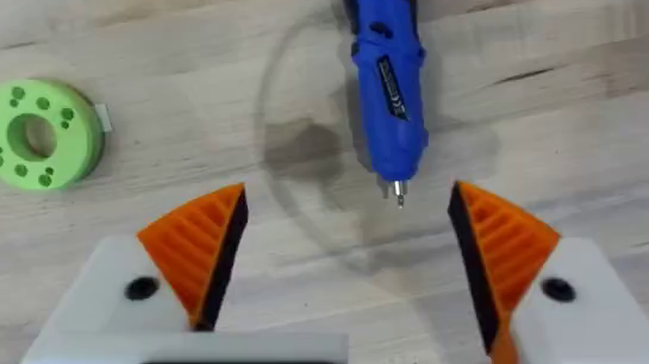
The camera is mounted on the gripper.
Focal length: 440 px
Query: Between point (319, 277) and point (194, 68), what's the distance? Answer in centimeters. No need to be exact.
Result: 21 centimetres
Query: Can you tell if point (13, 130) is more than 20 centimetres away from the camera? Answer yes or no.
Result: Yes
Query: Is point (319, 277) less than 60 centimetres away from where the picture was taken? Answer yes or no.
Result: Yes
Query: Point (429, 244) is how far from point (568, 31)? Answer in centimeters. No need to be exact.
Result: 21 centimetres
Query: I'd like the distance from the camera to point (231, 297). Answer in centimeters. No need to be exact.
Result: 40 centimetres
